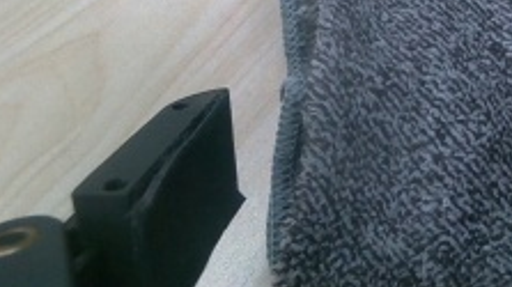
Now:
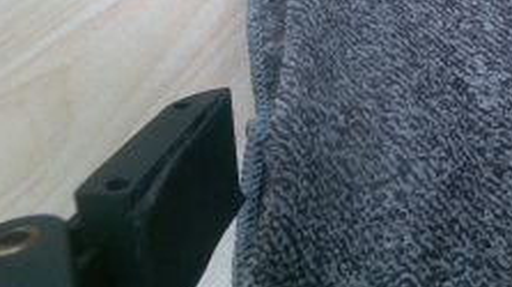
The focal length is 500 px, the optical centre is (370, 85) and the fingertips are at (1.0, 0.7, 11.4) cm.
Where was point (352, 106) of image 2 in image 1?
[389, 68]
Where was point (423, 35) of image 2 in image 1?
out of view
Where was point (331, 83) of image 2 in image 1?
[368, 45]
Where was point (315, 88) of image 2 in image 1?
[352, 49]
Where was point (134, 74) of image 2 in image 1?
[164, 39]
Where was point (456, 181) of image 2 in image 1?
[495, 145]
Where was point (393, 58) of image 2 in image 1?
[430, 21]
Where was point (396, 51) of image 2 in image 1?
[432, 14]
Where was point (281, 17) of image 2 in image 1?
out of view
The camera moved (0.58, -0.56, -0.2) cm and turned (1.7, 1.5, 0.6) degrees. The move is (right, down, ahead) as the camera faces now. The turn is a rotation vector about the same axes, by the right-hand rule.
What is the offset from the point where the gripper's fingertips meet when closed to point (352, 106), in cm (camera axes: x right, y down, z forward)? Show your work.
In image 1: (389, 68)
Lens distortion: small
With the camera's turn undone = (389, 68) rotated by (-1.7, -1.5, -0.6) degrees = (376, 83)
Parallax in x = 376 − 352 = 24 px
Pixels from centre = 376 − 370 = 6 px
Depth = (focal length × move right − pixels from centre × move ahead) ÷ parallax = (500 × 0.58 − 6 × (-0.2)) ÷ 24 = (290 − (-1.2)) ÷ 24 = 291.2 ÷ 24 = 12.1 cm
Right of the camera = (x − centre x) × depth ÷ focal length = (352 − 370) × 12.1 ÷ 500 = -0.4 cm
Down from the camera = (y − centre y) × depth ÷ focal length = (106 − 85) × 12.1 ÷ 500 = 0.5 cm
From the fingertips = (right, down, depth) − fingertips = (-0.4, 0.5, 12.1) − (1.0, 0.7, 11.4) = (-1.4, -0.2, 0.7) cm
Between the fingers? maybe
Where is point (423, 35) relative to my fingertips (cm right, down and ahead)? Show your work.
In image 1: out of view, so can't triangulate
Estimated depth ≈ 13.8 cm
Right of the camera = (x − centre x) × depth ÷ focal length = (423 − 370) × 13.8 ÷ 500 = 1.5 cm
Down from the camera = (y − centre y) × depth ÷ focal length = (35 − 85) × 13.8 ÷ 500 = -1.4 cm
From the fingertips = (right, down, depth) − fingertips = (1.5, -1.4, 13.8) − (1.0, 0.7, 11.4) = (0.5, -2.1, 2.4) cm
Between the fingers? no
